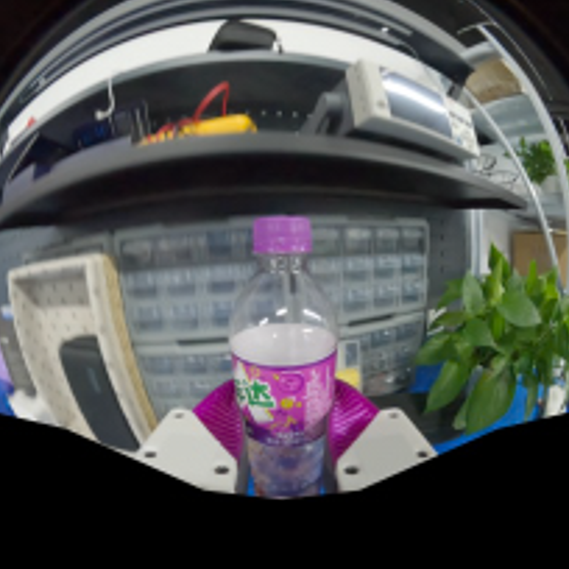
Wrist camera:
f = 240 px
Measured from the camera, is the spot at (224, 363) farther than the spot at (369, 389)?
No
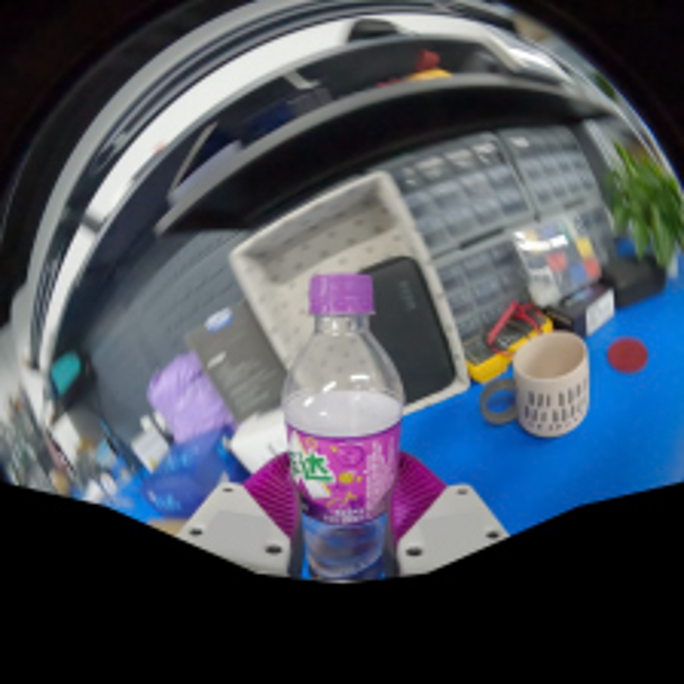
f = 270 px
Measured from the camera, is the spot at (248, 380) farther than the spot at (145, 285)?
No
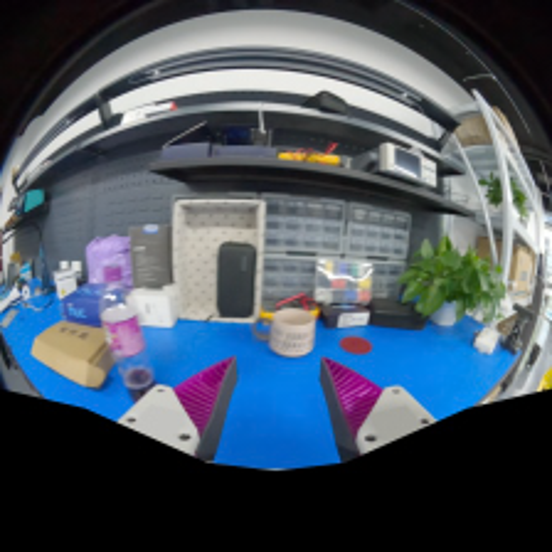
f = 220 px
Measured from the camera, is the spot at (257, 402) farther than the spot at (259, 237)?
No
